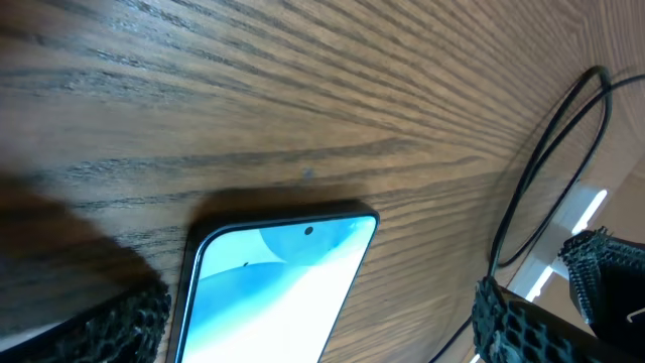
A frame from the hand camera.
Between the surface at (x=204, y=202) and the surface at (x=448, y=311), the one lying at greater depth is the surface at (x=448, y=311).
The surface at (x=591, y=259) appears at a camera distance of 7.3 inches.
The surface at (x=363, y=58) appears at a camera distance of 4.0 inches.
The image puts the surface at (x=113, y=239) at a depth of 3.2 inches.
